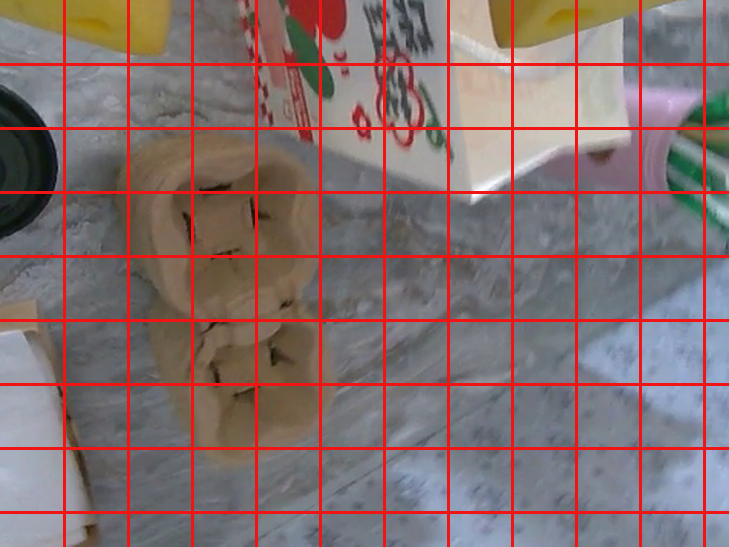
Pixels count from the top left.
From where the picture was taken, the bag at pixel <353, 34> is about 0.32 m away.
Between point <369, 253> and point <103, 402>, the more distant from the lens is point <369, 253>.
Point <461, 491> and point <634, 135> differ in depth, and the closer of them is point <634, 135>.
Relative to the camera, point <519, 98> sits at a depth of 0.29 m.
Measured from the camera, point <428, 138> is 0.29 m away.
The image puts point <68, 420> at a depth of 0.45 m.
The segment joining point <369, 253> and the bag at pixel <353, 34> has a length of 0.30 m.
